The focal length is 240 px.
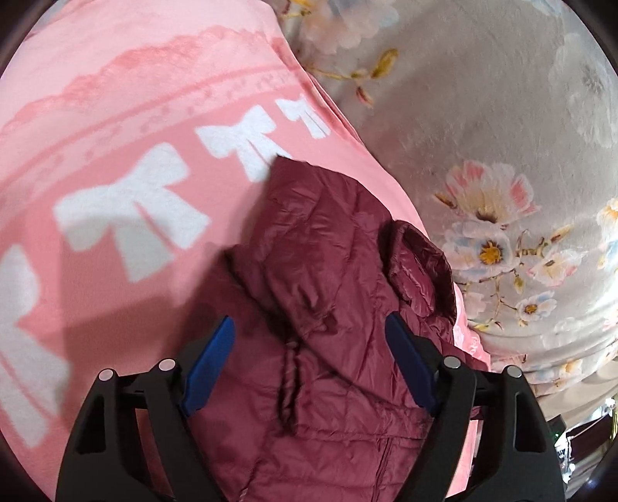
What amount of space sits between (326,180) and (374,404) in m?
0.267

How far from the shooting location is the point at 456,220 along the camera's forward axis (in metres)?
0.445

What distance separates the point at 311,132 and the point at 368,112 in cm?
13.7

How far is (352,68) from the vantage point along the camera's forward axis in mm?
317

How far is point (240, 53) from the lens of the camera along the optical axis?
0.739ft

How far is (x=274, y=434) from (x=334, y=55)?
50.9 cm

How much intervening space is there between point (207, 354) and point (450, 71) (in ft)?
1.438

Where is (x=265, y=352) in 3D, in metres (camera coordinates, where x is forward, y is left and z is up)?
(0.158, 0.031, -0.073)

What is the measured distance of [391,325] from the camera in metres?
0.103

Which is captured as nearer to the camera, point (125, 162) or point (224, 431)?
point (224, 431)

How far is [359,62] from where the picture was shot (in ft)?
0.993

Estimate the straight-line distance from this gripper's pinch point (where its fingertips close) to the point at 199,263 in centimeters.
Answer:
9.1

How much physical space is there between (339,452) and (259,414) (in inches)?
3.60

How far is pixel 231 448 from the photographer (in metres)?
0.107

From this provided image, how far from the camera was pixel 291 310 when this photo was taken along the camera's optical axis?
180 millimetres

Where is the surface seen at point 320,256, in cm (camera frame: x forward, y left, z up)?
(23.0, -1.1, -0.6)

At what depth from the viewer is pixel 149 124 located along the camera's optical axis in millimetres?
158

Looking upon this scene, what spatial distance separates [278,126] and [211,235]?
18.5cm

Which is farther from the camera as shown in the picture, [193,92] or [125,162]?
[193,92]

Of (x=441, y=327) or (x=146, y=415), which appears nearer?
(x=146, y=415)

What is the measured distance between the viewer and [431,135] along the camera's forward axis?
33.8 centimetres

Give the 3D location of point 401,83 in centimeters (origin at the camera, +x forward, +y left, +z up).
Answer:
(29.8, -15.3, 27.5)

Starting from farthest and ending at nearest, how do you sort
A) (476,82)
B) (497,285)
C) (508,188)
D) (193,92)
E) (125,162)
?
(497,285) > (508,188) > (476,82) > (193,92) > (125,162)

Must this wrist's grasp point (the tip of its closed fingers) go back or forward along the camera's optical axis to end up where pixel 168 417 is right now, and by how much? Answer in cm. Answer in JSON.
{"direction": "back", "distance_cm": 8.5}

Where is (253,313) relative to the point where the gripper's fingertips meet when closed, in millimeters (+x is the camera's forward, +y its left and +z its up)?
(34, 39, -11)

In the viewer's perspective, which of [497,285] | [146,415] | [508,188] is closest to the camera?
[146,415]

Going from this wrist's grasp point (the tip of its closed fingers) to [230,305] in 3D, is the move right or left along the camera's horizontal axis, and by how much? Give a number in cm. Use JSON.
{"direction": "left", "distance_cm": 5.4}
